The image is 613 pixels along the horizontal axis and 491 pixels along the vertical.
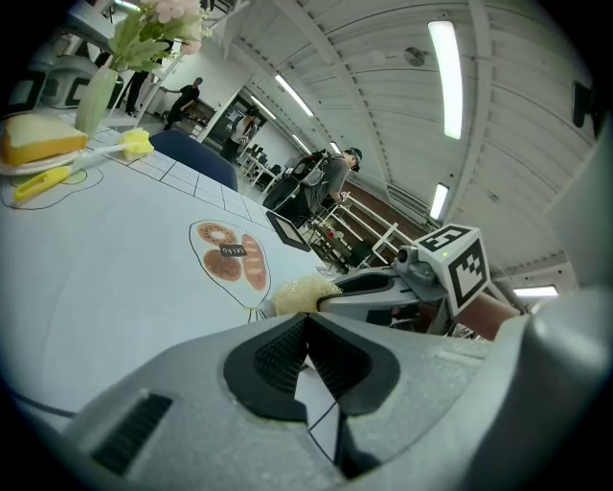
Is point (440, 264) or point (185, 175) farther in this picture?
point (185, 175)

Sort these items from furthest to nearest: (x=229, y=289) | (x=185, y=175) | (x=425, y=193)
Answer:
(x=425, y=193)
(x=185, y=175)
(x=229, y=289)

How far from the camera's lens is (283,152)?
14.569 feet

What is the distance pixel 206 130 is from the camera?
300.9 centimetres

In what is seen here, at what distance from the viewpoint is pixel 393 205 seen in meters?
3.953

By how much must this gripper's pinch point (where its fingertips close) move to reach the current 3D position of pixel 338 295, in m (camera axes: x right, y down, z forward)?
(0.028, 0.007, 0.044)

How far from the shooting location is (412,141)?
192.6 centimetres

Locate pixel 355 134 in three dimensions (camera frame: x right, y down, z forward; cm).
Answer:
(121.0, -263.9, 297.1)

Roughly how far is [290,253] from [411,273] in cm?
25.9

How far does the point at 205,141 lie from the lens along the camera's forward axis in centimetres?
355.2

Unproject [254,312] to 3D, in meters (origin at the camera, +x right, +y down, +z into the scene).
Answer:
(-0.058, 0.078, 0.147)

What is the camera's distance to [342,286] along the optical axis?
187 mm

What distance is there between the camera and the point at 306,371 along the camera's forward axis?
121 mm

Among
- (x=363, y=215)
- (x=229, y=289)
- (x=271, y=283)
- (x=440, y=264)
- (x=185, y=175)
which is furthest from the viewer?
(x=363, y=215)

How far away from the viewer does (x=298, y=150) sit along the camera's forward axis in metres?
4.582

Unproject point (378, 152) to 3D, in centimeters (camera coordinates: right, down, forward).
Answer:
(169.9, -209.9, 287.8)

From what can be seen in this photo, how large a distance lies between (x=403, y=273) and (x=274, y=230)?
32.3cm

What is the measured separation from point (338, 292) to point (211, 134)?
6.001 meters

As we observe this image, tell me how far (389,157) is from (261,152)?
374.5 cm

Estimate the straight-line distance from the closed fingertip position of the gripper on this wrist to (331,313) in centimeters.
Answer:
4.9

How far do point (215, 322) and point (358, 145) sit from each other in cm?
436.3

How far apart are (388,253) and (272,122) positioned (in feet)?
18.454

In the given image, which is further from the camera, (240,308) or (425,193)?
(425,193)

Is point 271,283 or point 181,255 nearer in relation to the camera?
point 181,255

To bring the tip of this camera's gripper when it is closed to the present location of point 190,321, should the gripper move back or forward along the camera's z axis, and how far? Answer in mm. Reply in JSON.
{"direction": "back", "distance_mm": 20}

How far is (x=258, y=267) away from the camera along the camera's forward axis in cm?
21.6

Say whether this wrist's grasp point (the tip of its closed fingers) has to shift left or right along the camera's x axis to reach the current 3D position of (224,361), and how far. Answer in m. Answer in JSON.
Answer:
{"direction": "left", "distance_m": 0.042}
